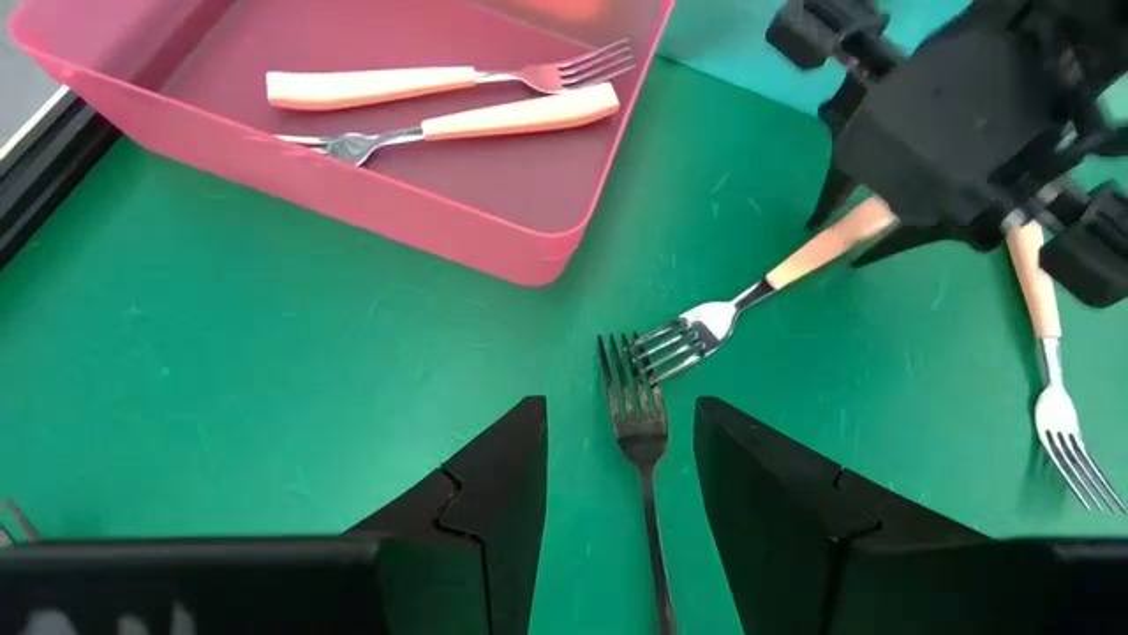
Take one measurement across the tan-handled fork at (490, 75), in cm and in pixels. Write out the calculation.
Actual size ≈ 20.4 cm
Edge pixels: (269, 97), (634, 62)
Apparent size = √((634 - 269)² + (97 - 62)²) = 367 px
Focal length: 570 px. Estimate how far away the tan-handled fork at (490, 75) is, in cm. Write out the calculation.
Depth = focal length × actual size / apparent size = 570 × 20.4 / 367 = 31.7 cm
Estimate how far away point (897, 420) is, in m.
0.286
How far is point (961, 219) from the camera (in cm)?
20.4
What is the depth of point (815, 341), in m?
0.298
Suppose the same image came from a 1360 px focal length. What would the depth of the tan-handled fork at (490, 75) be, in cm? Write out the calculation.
Depth = focal length × actual size / apparent size = 1360 × 20.4 / 367 = 75.6 cm
